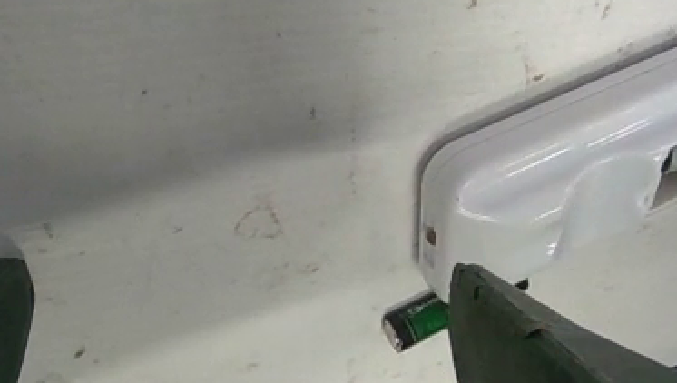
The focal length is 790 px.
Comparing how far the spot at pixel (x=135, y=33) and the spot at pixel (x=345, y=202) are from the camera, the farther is the spot at pixel (x=345, y=202).
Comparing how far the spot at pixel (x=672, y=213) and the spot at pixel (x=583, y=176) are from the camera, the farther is the spot at pixel (x=672, y=213).
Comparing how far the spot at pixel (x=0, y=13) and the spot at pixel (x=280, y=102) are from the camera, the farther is the spot at pixel (x=280, y=102).
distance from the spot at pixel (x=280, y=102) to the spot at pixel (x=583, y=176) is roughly 77 mm
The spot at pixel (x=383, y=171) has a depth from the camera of 182 mm.
